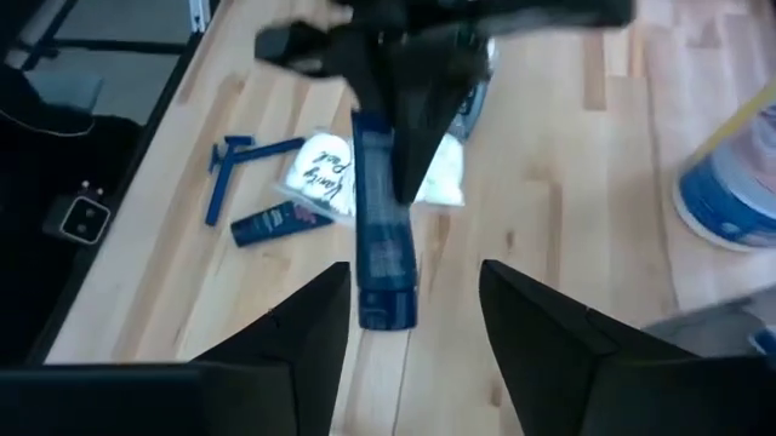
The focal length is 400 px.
When painting this scene from back to front, would the blue tube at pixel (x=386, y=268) be painted after the white lumpy packet at pixel (x=319, y=183)?
=> Yes.
If an editor dragged the two together until they overlapped, respecting occlusion by depth, which of the white lumpy packet at pixel (x=319, y=183) or the blue tube would stay fully visible?
=> The blue tube.
Scanning the photo bottom row first and moving up, which gets encountered later, the blue tube or the white lumpy packet at pixel (x=319, y=183)?
=> The white lumpy packet.
